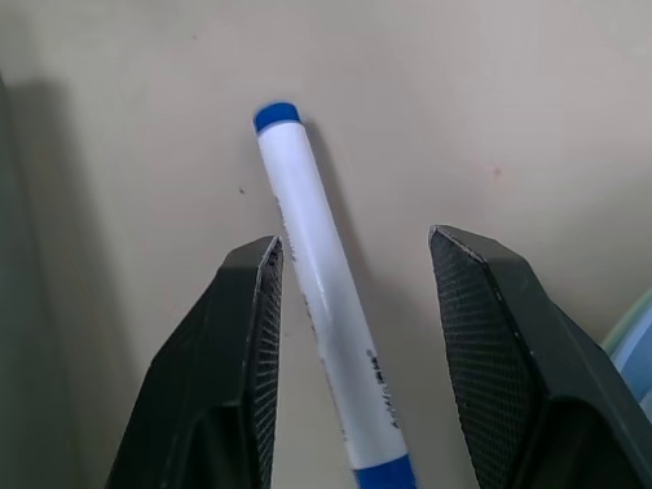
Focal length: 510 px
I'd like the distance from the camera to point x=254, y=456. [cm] It's about 6.4 centimetres away.
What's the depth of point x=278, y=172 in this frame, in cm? It's about 13.1 centimetres away.
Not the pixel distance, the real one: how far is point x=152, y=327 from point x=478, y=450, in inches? The distance is about 3.3 inches.
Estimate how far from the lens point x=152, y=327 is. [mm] Approximately 126 millimetres.
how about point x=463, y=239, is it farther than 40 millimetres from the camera Yep.
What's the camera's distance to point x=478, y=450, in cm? Maybe 7.7 centimetres.
